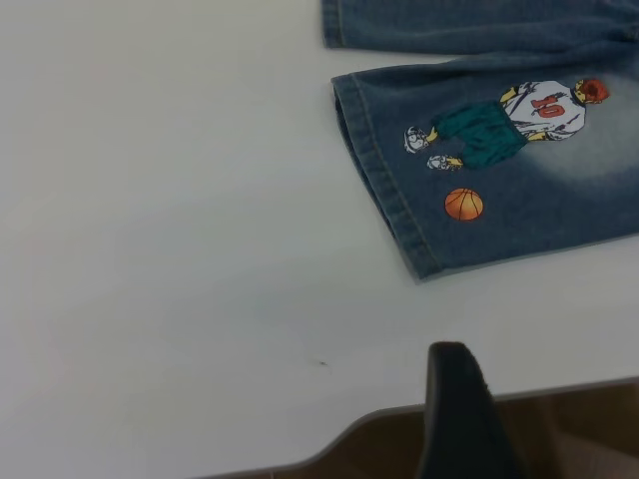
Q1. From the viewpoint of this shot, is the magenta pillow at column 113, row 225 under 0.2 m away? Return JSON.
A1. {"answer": null}

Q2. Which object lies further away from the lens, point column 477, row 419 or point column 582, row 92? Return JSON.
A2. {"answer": "point column 582, row 92"}

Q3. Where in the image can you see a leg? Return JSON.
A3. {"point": [499, 150]}

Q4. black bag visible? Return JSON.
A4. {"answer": false}

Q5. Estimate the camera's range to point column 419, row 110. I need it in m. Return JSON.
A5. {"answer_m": 0.402}

